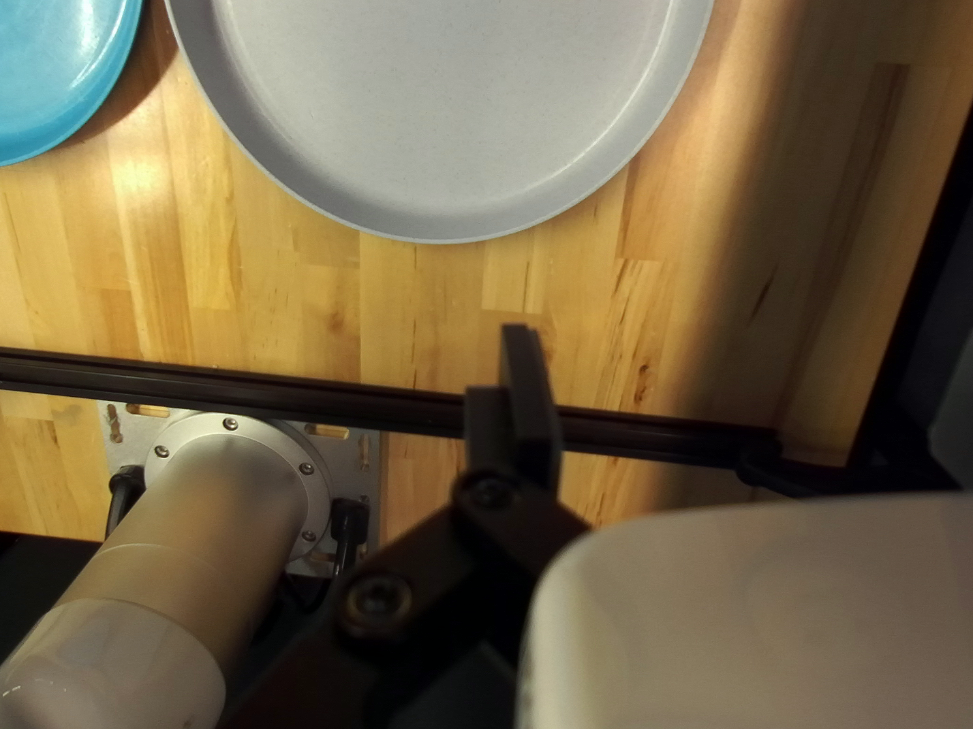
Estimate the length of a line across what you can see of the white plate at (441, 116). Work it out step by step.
Physical span ~ 21.4 cm
Opposite edges: (223, 121), (659, 121)
Span in the image = 659 - 223 = 436 px
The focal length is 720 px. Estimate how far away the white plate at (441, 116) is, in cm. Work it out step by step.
Depth = focal length * physical span / span in the image = 720 * 21.4 / 436 = 35.3 cm
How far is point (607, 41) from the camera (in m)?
0.342
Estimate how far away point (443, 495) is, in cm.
47.8
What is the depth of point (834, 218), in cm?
37.1
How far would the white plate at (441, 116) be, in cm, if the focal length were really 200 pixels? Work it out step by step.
Depth = focal length * physical span / span in the image = 200 * 21.4 / 436 = 9.8 cm
